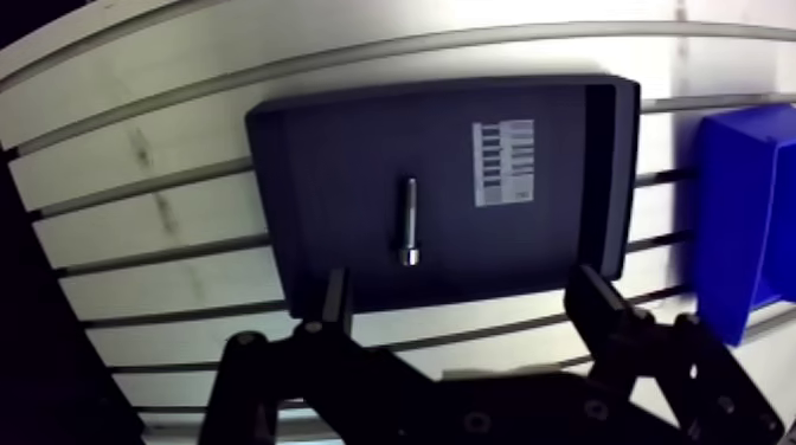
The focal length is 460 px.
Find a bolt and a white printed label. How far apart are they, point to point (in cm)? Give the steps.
Bolt: at (409, 221), depth ≈ 25.6 cm
White printed label: at (504, 161), depth ≈ 25.1 cm
Gap in the image plane ≈ 6.4 cm
Depth gap = 25.6 − 25.1 = 0.5 cm
Straight-line distance = √(gap in the image plane² + depth gap²) = √(6.4² + 0.5²) = 6.4 cm
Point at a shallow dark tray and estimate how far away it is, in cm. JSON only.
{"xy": [321, 154], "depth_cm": 24.9}
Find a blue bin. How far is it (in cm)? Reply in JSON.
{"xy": [740, 225], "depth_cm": 22.2}
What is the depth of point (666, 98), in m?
0.245
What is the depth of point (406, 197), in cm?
25.2
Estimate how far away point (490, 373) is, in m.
0.332
